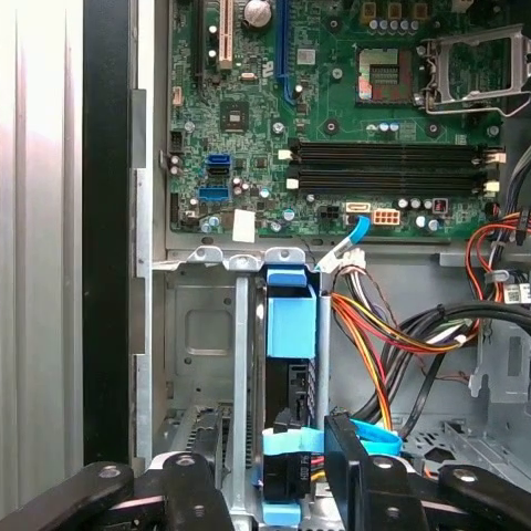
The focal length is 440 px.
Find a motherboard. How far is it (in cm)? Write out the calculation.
Position in the image: (302, 127)
Edges: (171, 118), (500, 120)
Size in the image = sqrt((500 - 171)**2 + (120 - 118)**2) = 329 px
Actual size ~ 24.4 cm
Distance = focal length * actual size / size in the image = 440 * 24.4 / 329 = 32.6 cm
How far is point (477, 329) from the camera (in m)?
0.293
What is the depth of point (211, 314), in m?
0.349
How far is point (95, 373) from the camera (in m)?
0.177
